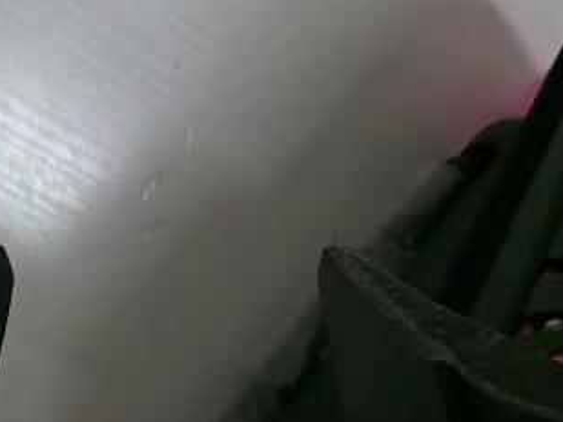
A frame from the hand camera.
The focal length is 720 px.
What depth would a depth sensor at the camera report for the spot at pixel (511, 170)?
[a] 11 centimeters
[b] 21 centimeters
b
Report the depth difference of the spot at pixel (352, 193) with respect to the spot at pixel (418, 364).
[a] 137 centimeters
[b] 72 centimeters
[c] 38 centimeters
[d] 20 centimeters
d
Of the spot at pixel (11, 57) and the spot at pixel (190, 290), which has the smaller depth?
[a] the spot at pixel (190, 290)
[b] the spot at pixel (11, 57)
b
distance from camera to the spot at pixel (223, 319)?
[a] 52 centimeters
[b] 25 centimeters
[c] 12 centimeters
b
